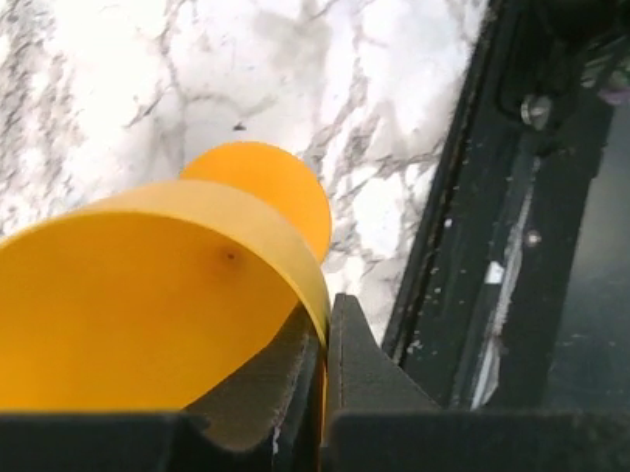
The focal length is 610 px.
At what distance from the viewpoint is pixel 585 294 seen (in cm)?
47.4

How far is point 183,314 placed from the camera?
0.18 m

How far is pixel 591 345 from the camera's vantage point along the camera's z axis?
1.560 feet

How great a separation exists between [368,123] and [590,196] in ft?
0.68

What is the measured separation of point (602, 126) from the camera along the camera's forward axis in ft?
1.60

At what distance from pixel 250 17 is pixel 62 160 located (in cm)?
14.2

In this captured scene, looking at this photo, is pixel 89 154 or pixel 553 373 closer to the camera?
pixel 89 154

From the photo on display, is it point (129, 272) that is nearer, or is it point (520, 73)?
point (129, 272)

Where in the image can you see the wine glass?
(106,301)

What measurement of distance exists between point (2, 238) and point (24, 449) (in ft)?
1.08

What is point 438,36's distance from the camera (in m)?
0.43

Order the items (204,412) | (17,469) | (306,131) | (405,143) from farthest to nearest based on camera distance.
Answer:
(405,143) > (306,131) > (204,412) > (17,469)

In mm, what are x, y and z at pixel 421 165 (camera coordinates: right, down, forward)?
(75, -50, 423)

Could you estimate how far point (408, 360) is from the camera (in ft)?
1.36

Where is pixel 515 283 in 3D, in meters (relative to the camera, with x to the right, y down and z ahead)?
(0.151, 0.036, 0.448)

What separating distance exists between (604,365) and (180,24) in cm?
40.8

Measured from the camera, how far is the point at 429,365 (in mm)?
420

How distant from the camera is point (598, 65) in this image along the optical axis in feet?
1.58
